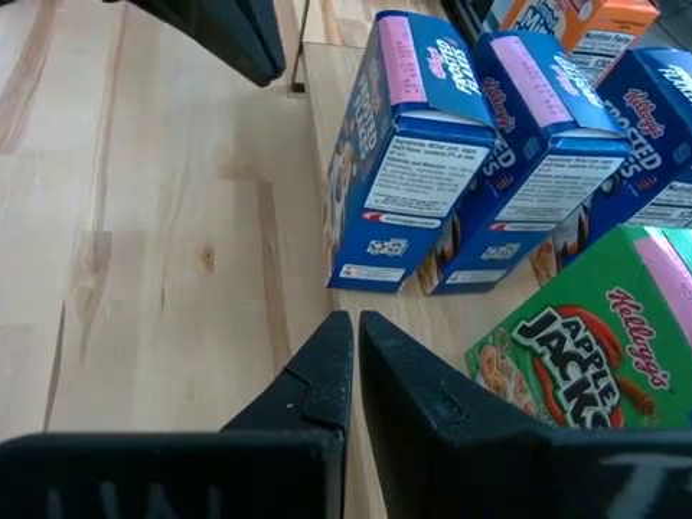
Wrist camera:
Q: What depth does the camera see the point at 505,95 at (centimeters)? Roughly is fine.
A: It's 20 centimeters away.
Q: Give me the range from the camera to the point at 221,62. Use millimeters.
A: It's about 412 millimeters away.
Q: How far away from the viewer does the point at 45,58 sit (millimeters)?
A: Depth: 365 millimeters.
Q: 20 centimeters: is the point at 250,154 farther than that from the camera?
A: yes
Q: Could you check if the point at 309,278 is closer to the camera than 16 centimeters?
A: no
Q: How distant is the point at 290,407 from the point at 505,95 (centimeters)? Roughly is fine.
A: I get 18 centimeters.
